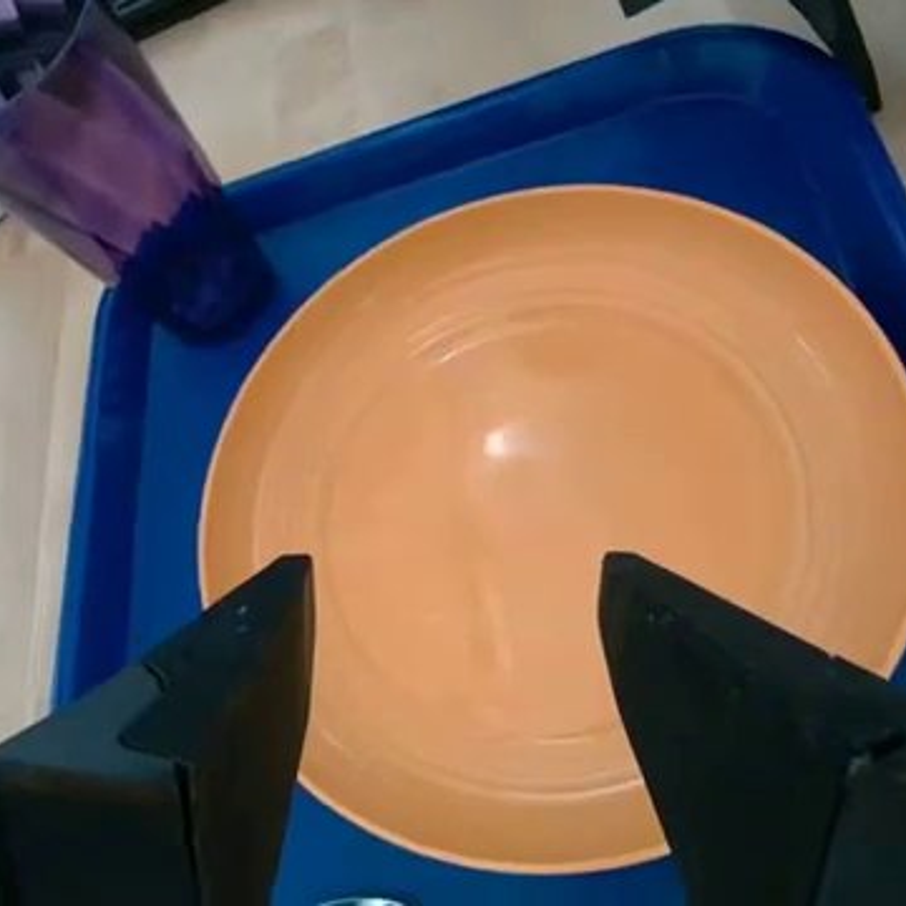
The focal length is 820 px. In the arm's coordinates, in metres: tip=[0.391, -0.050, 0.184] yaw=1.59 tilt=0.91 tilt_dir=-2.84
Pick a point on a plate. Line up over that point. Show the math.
Plate: pixel (570, 504)
Going straight down, the gripper lands at: (615, 780)
Offset right in the image ~ -0.003 m
Offset up in the image ~ 0.094 m
Image right, in the arm's axes = (cos(yaw), sin(yaw)) = (cos(1.59), sin(1.59)) = (-0.019, 1.000)
Image up, in the arm's axes = (-sin(yaw), cos(yaw)) = (-1.000, -0.019)
Move = offset right * image right + offset up * image up = -0.003 * (-0.019, 1.000) + 0.094 * (-1.000, -0.019) = (-0.094, -0.005) m
Goal = tip + move = (0.391, -0.050) + (-0.094, -0.005) = (0.297, -0.055) m
Length of the move = sqrt((-0.094)**2 + (-0.005)**2) = 0.094 m
Already lined up (within 0.02 m)? 0.094 >= 0.02, so no
